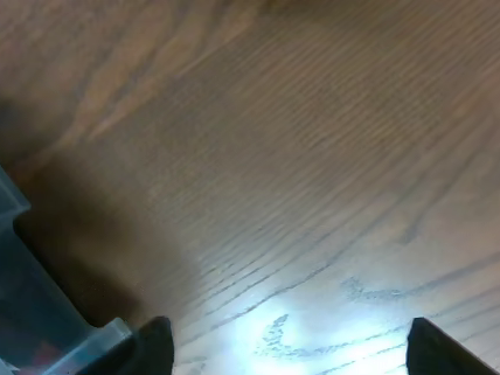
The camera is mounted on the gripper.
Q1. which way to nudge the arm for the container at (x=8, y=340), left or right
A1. left

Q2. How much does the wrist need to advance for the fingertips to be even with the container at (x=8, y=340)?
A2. 9.7 cm

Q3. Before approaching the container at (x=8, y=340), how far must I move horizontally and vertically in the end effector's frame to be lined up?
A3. left: 16.7 cm; down: 9.3 cm

